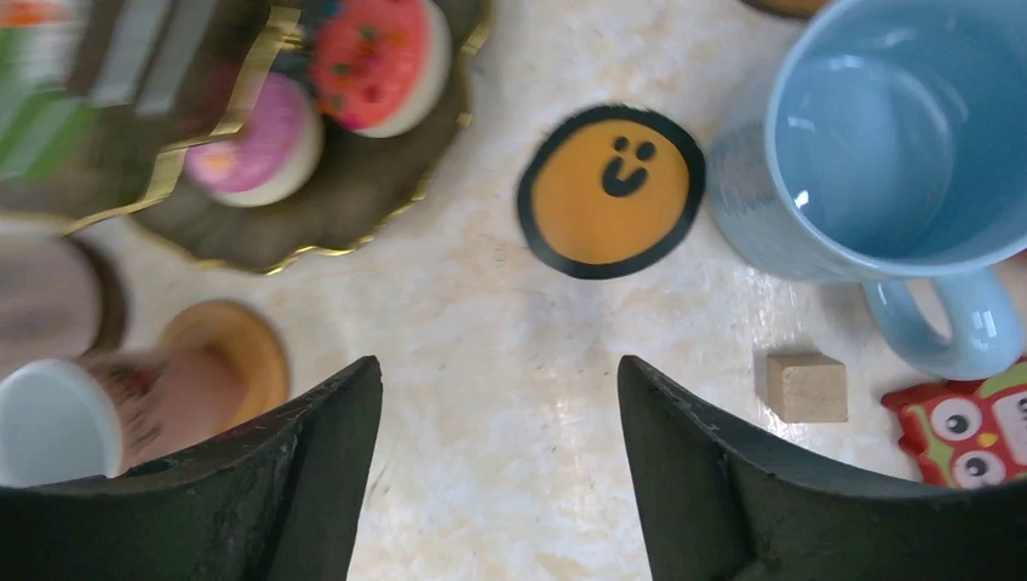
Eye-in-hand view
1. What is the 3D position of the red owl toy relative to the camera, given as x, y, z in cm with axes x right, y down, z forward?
(18.4, 5.1, 21.3)
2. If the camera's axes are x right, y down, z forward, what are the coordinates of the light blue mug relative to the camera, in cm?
(15.4, -6.0, 22.6)
